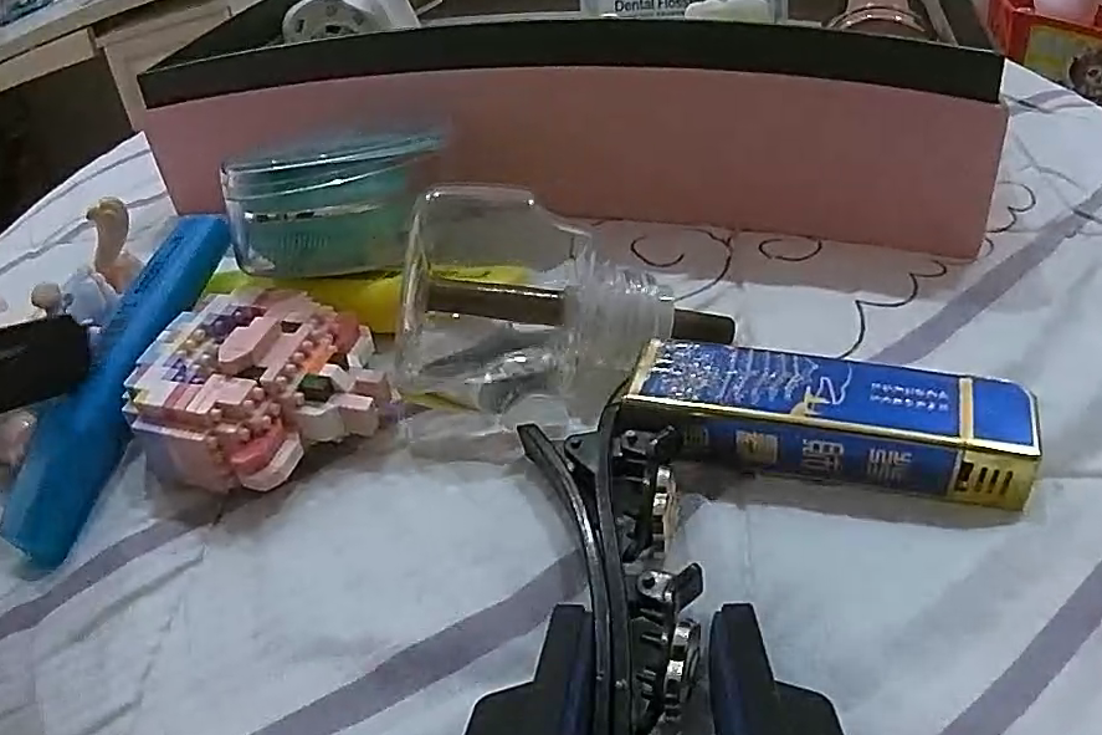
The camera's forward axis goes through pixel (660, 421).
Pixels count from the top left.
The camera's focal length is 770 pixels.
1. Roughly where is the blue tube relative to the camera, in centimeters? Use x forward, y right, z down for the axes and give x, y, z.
(14.2, -13.1, -0.2)
